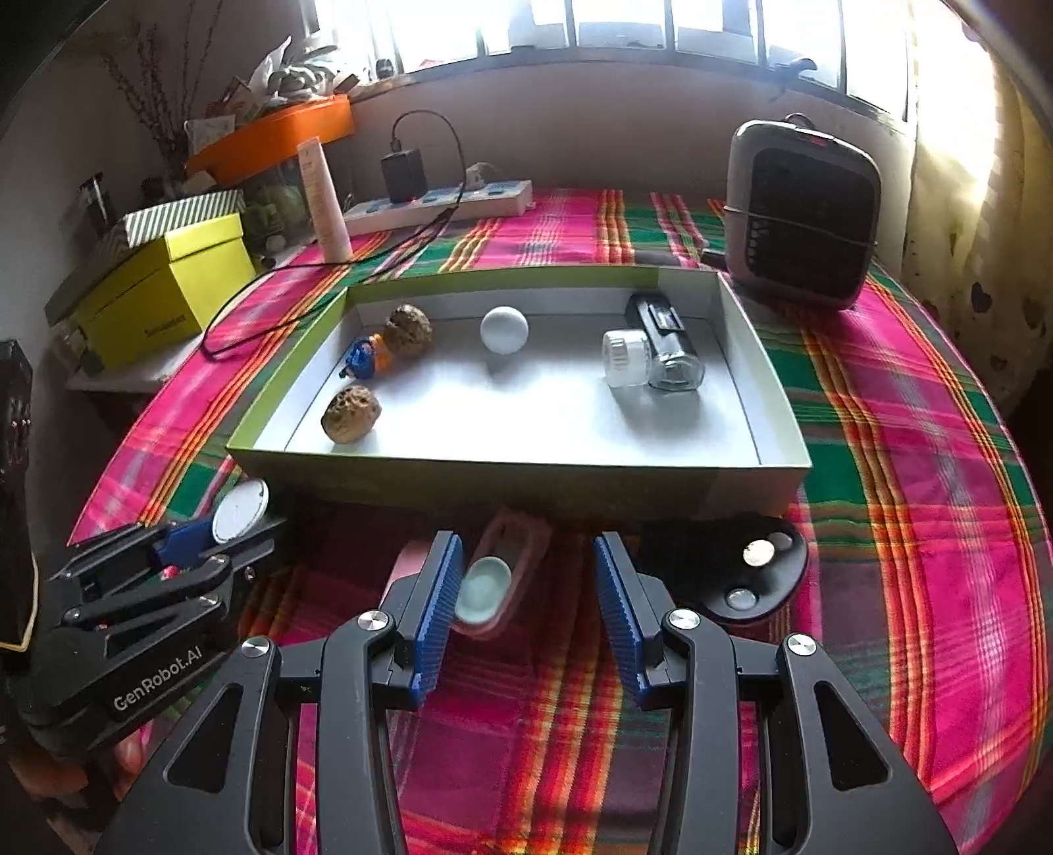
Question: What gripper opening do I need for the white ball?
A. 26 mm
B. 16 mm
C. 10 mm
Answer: A

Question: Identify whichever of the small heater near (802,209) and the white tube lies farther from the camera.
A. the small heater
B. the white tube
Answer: B

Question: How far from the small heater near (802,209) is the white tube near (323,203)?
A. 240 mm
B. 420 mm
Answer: B

